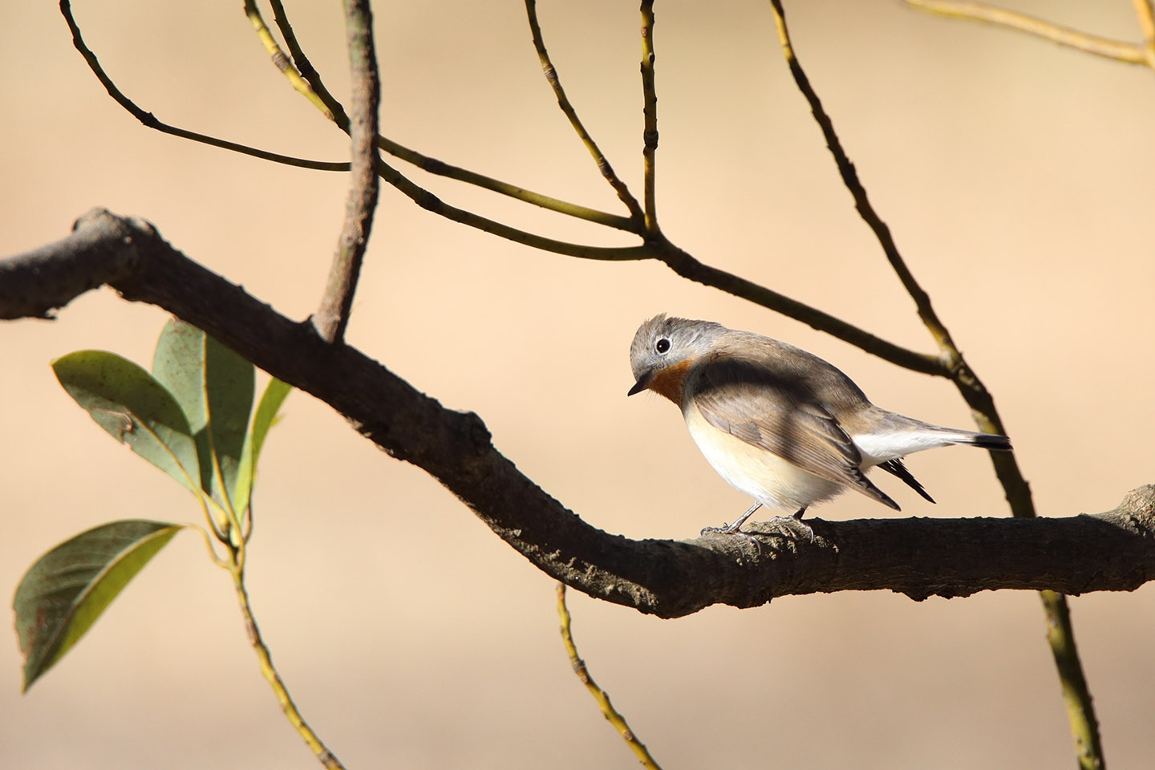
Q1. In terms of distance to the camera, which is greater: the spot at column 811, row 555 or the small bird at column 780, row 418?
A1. The small bird at column 780, row 418.

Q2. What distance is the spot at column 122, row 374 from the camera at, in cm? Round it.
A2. 25 cm.

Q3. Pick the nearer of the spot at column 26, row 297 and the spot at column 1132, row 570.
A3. The spot at column 26, row 297.

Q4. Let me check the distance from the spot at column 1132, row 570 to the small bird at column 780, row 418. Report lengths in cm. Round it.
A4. 11 cm.

